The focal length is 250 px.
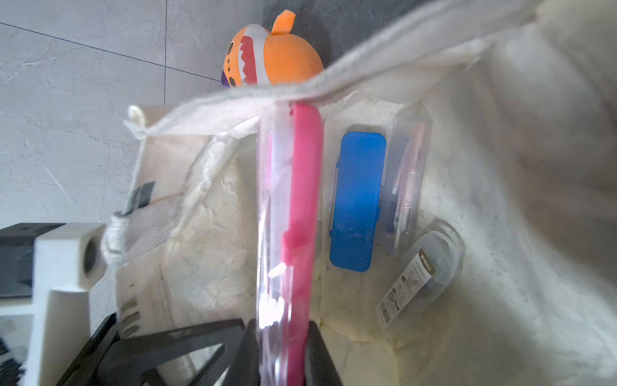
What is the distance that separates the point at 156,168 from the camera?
105 millimetres

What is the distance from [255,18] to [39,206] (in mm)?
531

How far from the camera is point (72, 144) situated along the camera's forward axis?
389 millimetres

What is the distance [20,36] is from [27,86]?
0.067m

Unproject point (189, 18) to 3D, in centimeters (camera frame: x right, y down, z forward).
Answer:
(-23.1, -31.3, 45.5)

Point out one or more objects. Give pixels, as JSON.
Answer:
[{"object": "matte blue box", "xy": [359, 199]}]

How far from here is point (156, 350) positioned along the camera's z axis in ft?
0.426

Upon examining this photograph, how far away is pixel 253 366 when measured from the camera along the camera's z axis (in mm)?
68

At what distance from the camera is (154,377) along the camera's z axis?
138 mm

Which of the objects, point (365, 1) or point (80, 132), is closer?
point (365, 1)

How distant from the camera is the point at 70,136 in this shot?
0.385 m

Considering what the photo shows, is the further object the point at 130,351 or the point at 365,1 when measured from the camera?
the point at 365,1

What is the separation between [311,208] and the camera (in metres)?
0.073

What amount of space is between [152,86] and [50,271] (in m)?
0.442

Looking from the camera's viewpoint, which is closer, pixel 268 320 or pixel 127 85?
pixel 268 320

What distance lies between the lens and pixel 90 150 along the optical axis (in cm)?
40.5

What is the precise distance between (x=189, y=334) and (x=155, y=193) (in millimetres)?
82

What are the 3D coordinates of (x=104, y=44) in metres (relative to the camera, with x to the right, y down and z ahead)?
(-0.348, -0.236, 0.389)
